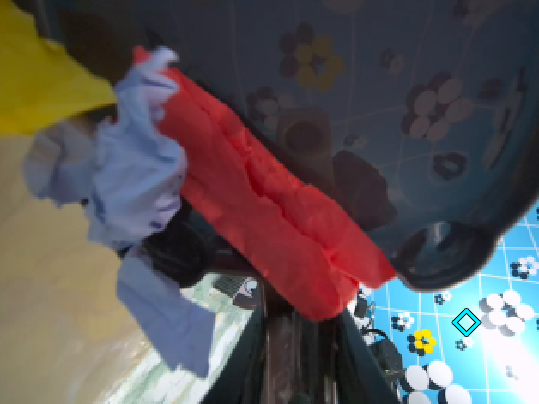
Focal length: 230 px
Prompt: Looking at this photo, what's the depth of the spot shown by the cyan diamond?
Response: ~29.1 inches

